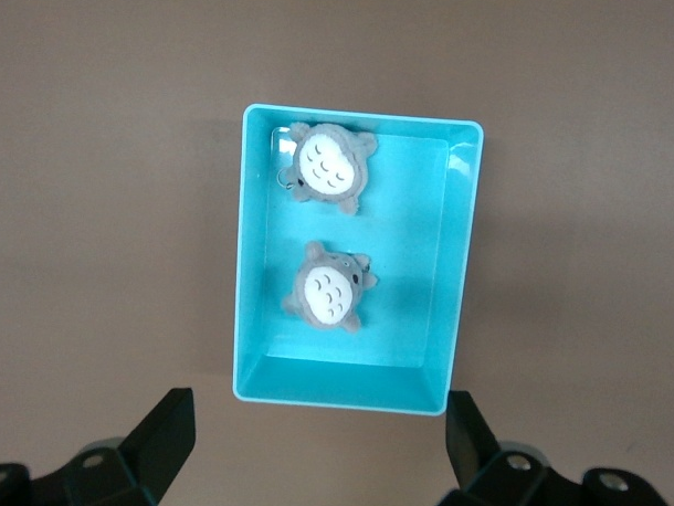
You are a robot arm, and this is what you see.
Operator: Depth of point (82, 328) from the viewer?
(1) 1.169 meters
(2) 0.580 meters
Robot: 2
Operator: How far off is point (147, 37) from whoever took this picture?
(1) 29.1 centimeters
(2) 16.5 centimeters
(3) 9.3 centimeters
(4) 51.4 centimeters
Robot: 4
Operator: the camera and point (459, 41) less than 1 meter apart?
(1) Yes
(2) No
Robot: 1
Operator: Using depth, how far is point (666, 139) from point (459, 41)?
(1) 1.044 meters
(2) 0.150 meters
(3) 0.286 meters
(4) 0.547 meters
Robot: 3
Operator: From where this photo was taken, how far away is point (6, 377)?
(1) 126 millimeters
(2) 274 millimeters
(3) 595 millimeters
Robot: 3
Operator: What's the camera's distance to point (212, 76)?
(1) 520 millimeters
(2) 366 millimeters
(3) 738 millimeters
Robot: 1
